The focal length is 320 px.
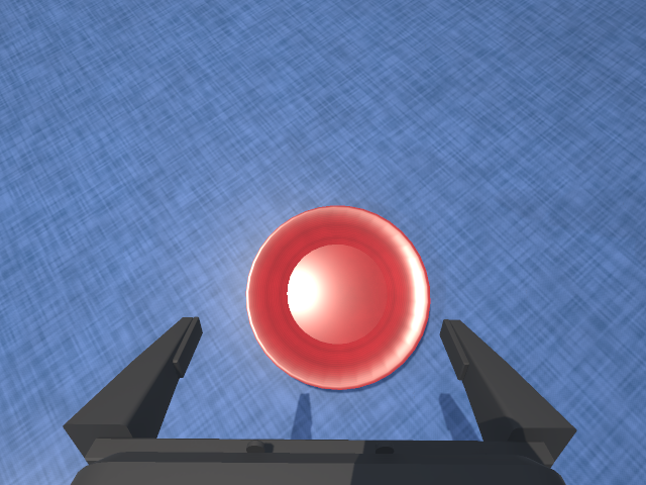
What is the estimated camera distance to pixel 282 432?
0.30 meters

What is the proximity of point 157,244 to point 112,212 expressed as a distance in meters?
0.07

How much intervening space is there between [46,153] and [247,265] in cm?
31.4

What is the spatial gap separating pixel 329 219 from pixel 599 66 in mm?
410

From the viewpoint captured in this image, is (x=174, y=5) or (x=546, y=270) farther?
(x=174, y=5)

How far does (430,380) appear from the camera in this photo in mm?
306

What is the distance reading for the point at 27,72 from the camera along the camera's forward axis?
0.46 metres

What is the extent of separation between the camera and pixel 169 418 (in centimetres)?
30.7

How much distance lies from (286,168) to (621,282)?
1.241 ft

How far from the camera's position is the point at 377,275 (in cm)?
33.7

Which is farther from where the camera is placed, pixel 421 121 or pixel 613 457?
pixel 421 121

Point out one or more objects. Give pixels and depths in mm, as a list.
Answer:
- plate (338, 297): 331 mm

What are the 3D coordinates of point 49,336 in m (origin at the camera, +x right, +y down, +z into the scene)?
(-0.289, 0.100, 0.338)

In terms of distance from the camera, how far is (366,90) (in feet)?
1.38

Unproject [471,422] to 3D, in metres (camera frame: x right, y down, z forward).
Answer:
(0.137, 0.165, 0.293)

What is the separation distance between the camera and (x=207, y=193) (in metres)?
0.38

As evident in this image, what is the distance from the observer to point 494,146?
15.10 inches

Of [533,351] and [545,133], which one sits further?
[545,133]
